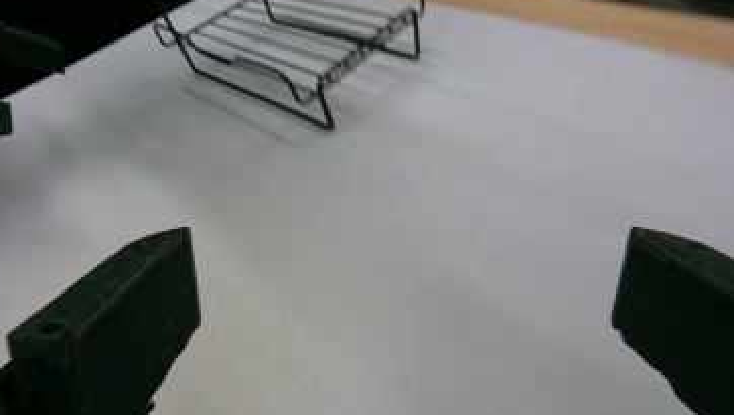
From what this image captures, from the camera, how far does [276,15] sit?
1.596 ft

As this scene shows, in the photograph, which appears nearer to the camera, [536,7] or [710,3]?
[536,7]

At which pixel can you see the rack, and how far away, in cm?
[301, 47], 42.6 cm

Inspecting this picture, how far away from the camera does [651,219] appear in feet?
0.746

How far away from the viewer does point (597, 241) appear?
8.82 inches

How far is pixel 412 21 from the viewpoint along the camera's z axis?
379 millimetres

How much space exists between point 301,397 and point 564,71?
286mm

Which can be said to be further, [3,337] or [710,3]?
[710,3]

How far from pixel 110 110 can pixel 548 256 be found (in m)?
0.402

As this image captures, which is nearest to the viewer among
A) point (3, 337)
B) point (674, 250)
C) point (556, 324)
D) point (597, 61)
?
point (674, 250)

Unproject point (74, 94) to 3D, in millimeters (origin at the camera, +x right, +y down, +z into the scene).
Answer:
(-302, -117, 451)

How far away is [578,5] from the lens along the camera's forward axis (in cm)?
41.6

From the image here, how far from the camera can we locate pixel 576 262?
219 millimetres

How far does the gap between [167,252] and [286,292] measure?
0.163 m

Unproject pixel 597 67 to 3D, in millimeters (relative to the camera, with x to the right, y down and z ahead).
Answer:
(168, -102, 321)

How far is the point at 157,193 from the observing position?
1.040 feet

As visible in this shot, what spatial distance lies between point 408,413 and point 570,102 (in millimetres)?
231

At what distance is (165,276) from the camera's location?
0.078 m
